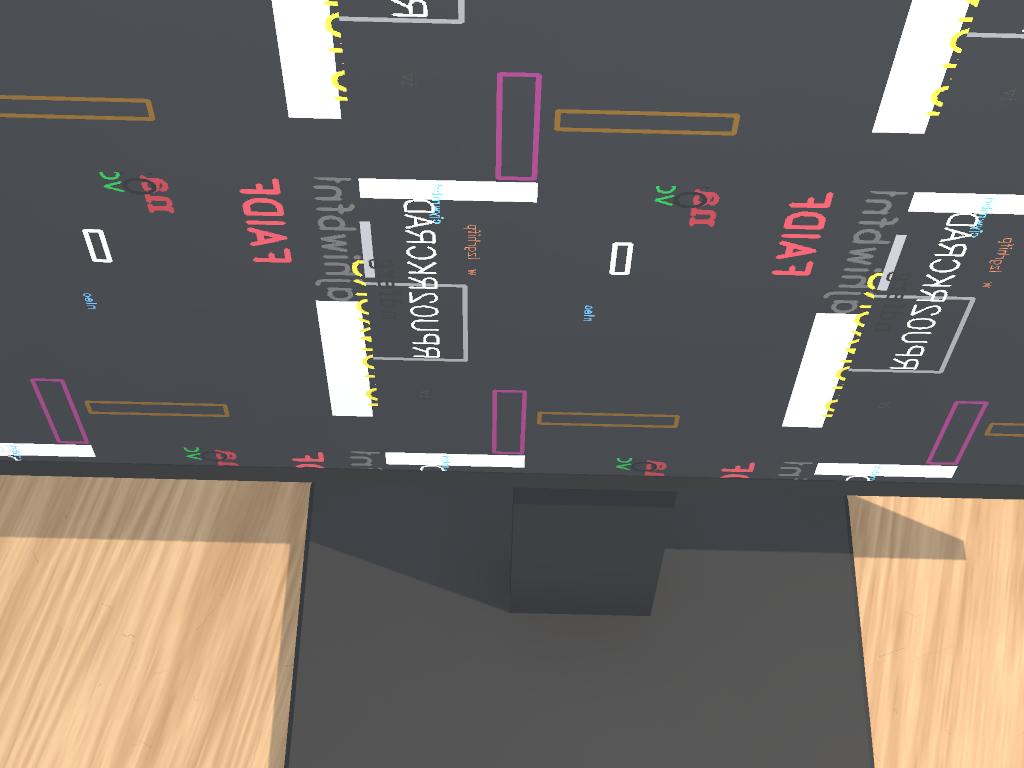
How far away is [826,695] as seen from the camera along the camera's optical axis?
0.633m

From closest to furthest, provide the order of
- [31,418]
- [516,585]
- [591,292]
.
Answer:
[591,292] → [31,418] → [516,585]

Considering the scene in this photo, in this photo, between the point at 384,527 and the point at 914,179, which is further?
the point at 384,527

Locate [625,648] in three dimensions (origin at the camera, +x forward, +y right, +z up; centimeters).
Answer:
(64.2, 4.4, -10.2)

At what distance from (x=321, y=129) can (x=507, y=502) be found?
0.306 metres

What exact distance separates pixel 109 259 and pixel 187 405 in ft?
0.245

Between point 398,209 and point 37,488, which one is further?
point 37,488

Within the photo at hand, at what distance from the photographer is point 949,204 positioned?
0.411 metres

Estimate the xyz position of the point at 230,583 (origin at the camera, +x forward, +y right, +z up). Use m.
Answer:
(0.665, -0.113, -0.080)

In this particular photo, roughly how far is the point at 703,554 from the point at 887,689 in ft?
0.288

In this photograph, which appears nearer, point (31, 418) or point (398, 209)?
point (398, 209)

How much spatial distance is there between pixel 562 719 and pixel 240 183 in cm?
29.3

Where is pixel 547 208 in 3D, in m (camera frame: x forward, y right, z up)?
(0.415, 0.009, 0.044)

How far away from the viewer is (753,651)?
0.642 metres

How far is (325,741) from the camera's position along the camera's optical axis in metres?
0.620

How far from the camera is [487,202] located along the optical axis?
413 mm

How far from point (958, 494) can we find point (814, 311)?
4.80 inches

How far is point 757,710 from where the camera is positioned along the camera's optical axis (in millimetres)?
630

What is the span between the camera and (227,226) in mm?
424

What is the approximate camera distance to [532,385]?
0.486 meters

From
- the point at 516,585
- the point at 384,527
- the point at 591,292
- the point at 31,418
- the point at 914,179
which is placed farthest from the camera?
the point at 384,527

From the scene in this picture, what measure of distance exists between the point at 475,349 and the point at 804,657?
240 millimetres

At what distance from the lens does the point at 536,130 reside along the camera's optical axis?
390 millimetres
